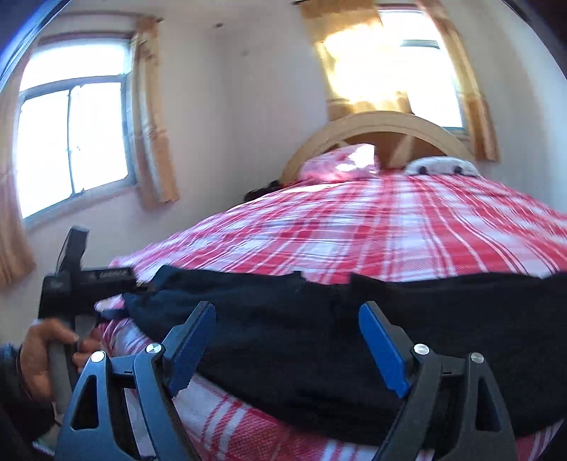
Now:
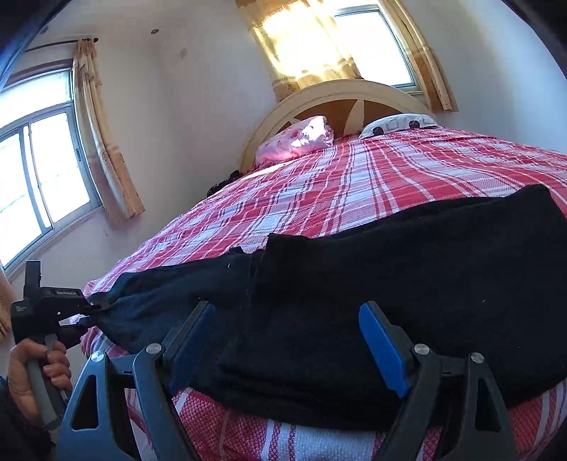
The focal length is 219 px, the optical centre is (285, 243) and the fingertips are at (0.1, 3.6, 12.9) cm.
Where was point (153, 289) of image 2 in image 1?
[201, 293]
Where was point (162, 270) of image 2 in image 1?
[211, 274]
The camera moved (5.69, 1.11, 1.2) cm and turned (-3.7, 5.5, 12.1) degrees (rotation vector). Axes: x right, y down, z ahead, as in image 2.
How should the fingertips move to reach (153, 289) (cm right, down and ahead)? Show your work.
In image 1: (201, 293)
Lens distortion: too large to triangulate
Estimated depth ≈ 25.2 cm
Right of the camera ≈ -17.9 cm
Down from the camera ≈ 6.2 cm
From the fingertips = (right, down, depth) − fingertips = (-17.9, 6.2, 25.2) − (0.1, 3.6, 12.9) = (-18.0, 2.6, 12.3) cm
Between the fingers? no
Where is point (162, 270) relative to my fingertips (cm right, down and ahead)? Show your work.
In image 1: (211, 274)
Lens distortion: too large to triangulate
Estimated depth ≈ 29.1 cm
Right of the camera ≈ -18.7 cm
Down from the camera ≈ 4.1 cm
From the fingertips = (right, down, depth) − fingertips = (-18.7, 4.1, 29.1) − (0.1, 3.6, 12.9) = (-18.8, 0.5, 16.2) cm
Between the fingers? no
